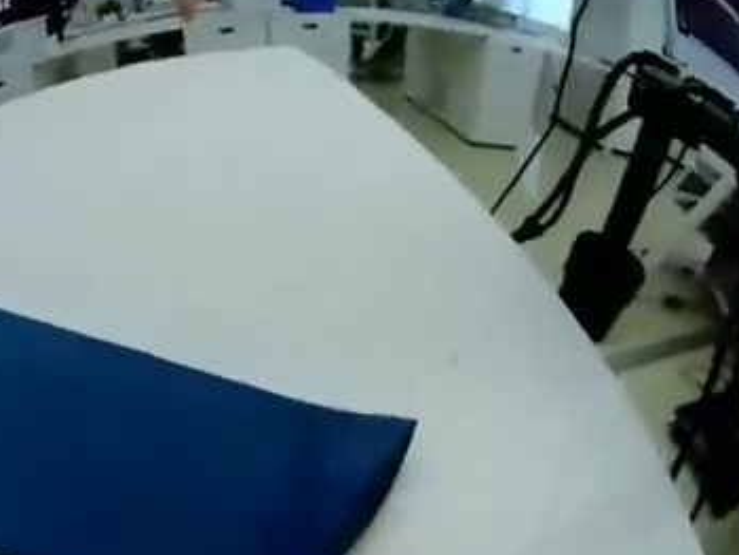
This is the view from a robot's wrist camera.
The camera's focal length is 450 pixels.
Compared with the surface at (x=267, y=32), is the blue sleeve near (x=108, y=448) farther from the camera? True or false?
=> false
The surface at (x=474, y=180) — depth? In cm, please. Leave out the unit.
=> 227.4
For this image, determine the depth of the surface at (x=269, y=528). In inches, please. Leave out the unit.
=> 4.5
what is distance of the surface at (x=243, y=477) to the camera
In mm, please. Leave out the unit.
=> 130
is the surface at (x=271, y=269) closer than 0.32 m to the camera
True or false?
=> true
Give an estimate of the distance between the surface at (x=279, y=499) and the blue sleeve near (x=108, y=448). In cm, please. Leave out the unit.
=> 6.8
